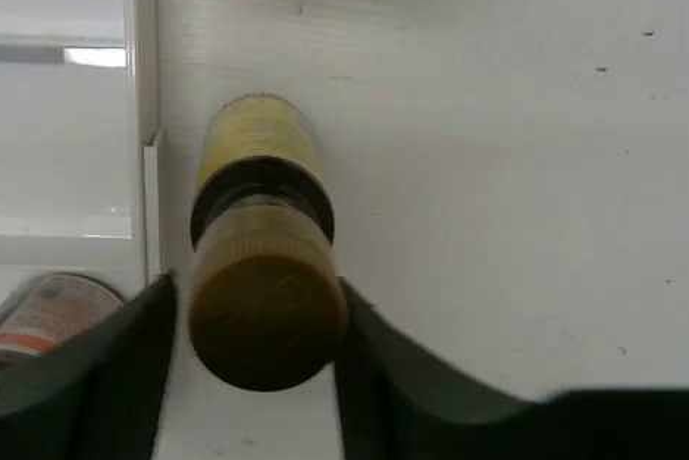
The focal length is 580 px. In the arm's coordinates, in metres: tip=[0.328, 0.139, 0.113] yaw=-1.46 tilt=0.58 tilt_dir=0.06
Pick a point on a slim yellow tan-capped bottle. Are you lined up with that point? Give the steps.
Slim yellow tan-capped bottle: at (268, 312)
Spot straight below the gripper: (252, 290)
Error right in the picture: about 0.004 m
Error up in the picture: about 0.017 m, after correcting for the viewing angle (in raw pixels, the point is below the landing spot)
Picture right, in the arm's axes = (cos(yaw), sin(yaw)) = (cos(-1.46), sin(-1.46)) = (0.111, -0.994)
Picture up, in the arm's axes = (-sin(yaw), cos(yaw)) = (0.994, 0.111)
Move = error right * picture right + error up * picture up = 0.004 * (0.111, -0.994) + 0.017 * (0.994, 0.111) = (0.017, -0.002) m
Target = tip + move = (0.328, 0.139) + (0.017, -0.002) = (0.345, 0.137) m
Length of the move = sqrt(0.017^2 + (-0.002)^2) = 0.017 m
Lined up (within 0.02 m)? 0.017 < 0.02, so yes
